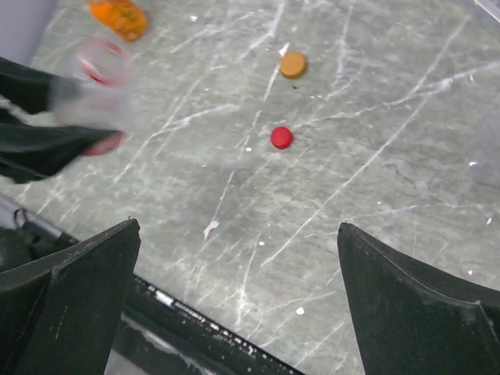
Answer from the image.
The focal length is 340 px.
Taking rightward in the camera view as positive, is the sideways position of the red cap at (281, 134) minus that of the gripper negative or positive?
A. positive
B. negative
Answer: A
If the gripper sweeps from the far left of the camera view to the far right, does it pass the red cap at (281, 134) before or after passing its current position?
A. after
B. before
Answer: A
